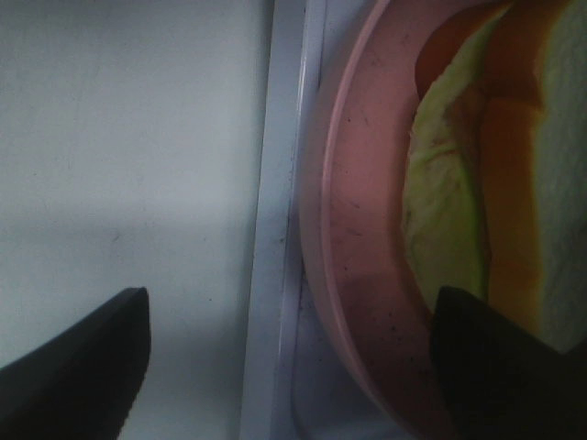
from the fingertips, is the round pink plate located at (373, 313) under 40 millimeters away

no

